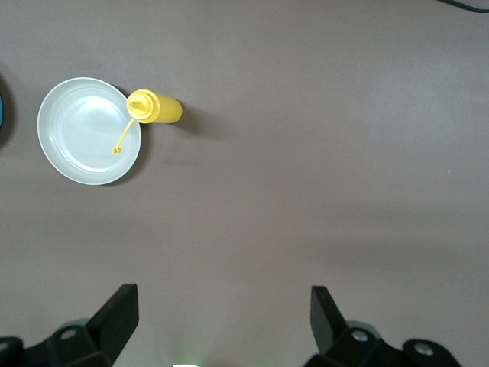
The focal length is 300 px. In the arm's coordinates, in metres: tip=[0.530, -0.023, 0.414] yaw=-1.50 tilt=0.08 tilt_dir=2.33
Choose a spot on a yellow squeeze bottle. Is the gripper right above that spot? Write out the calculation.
Yellow squeeze bottle: pixel (155, 106)
Spot straight below the gripper: (251, 179)
Offset right in the image ~ -0.136 m
Offset up in the image ~ 0.129 m
Image right, in the arm's axes = (cos(yaw), sin(yaw)) = (cos(-1.50), sin(-1.50)) = (0.071, -0.997)
Image up, in the arm's axes = (-sin(yaw), cos(yaw)) = (0.997, 0.071)
Move = offset right * image right + offset up * image up = -0.136 * (0.071, -0.997) + 0.129 * (0.997, 0.071) = (0.119, 0.145) m
New position = tip + move = (0.530, -0.023) + (0.119, 0.145) = (0.649, 0.122) m
Length of the move = sqrt(0.119**2 + 0.145**2) = 0.188 m
Lined up (within 0.02 m)? 0.188 >= 0.02, so no
